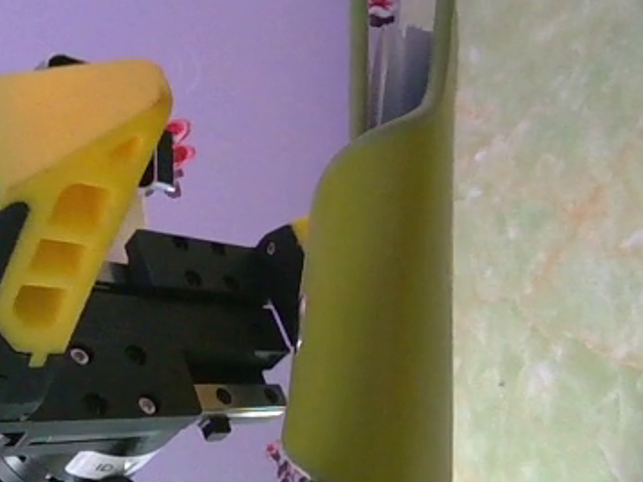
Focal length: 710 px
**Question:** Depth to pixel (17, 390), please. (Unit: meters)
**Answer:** 0.15 meters

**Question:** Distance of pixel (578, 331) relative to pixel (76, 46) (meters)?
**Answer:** 0.48 meters

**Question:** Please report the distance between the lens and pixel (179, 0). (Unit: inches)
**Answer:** 25 inches

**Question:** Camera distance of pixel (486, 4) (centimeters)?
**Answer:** 47 centimeters

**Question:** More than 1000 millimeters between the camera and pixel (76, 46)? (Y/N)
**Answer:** N

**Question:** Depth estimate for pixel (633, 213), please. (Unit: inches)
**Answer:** 13 inches

